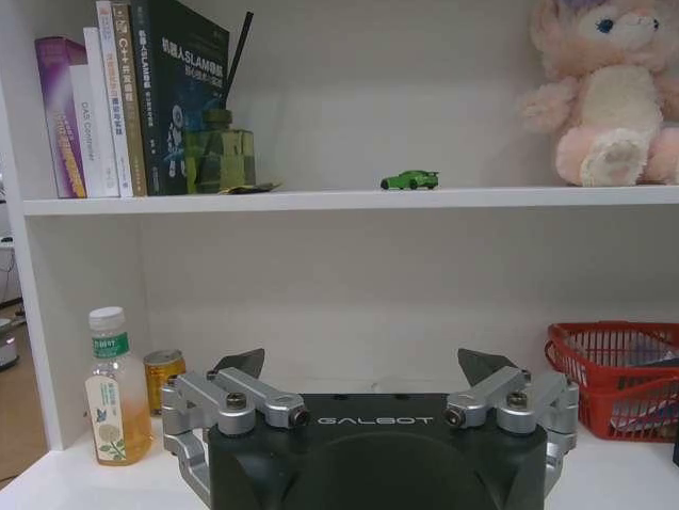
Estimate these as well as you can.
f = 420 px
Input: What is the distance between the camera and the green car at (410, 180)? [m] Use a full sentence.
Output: The distance from the camera to the green car at (410, 180) comes out to 0.535m.
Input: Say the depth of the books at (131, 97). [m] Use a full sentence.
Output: In camera coordinates, the books at (131, 97) have a depth of 0.534m.
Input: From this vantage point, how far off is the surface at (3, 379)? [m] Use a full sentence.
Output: The camera sees the surface at (3, 379) at a depth of 2.485m.
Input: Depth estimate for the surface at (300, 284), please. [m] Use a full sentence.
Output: The scene depth at the surface at (300, 284) is 0.750m.
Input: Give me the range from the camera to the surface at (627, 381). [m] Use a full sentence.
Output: Seen from the camera, the surface at (627, 381) lies at a depth of 0.537m.
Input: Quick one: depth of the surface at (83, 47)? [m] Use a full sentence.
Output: The surface at (83, 47) sits 0.569m from the camera.
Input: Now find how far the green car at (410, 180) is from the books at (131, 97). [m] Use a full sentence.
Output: The distance separating the books at (131, 97) and the green car at (410, 180) is roughly 0.371m.
